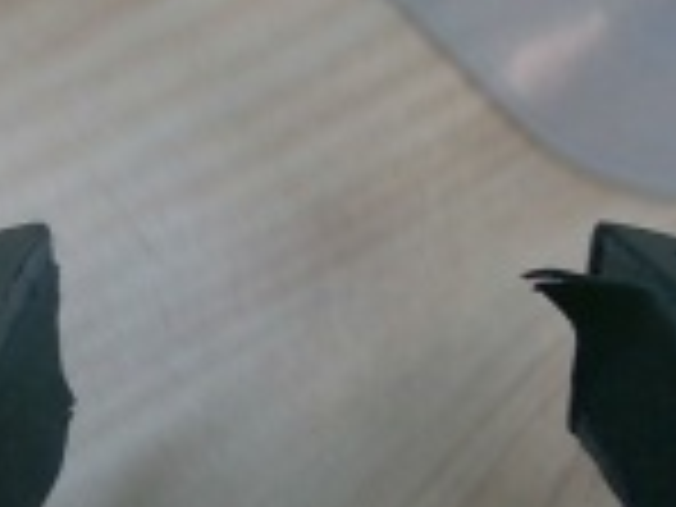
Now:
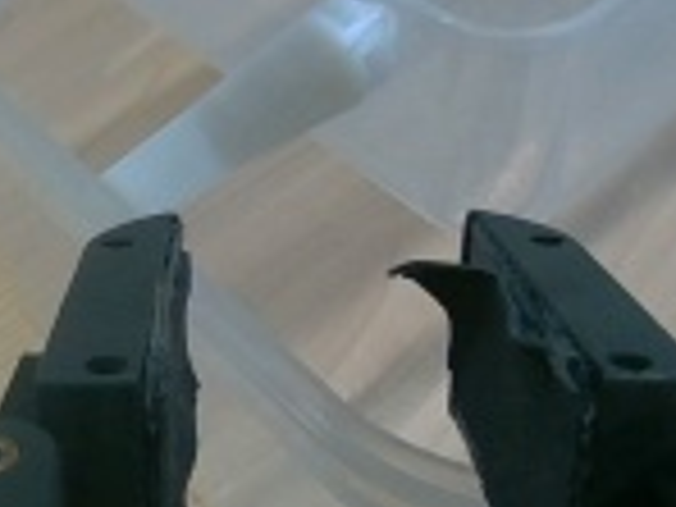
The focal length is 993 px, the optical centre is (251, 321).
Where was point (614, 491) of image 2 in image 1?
on the gripper
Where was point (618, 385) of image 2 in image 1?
on the gripper
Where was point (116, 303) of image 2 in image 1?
on the gripper
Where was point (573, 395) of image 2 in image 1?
on the gripper
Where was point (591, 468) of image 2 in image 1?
on the gripper
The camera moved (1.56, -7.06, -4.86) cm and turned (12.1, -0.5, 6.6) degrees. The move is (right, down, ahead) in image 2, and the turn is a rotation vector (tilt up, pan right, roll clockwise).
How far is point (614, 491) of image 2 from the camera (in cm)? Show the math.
Match in image 1: it moves with the camera, so can't triangulate
Estimated depth ≈ 8.2 cm
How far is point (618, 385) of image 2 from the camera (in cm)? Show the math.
Match in image 1: it moves with the camera, so can't triangulate
Estimated depth ≈ 7.9 cm
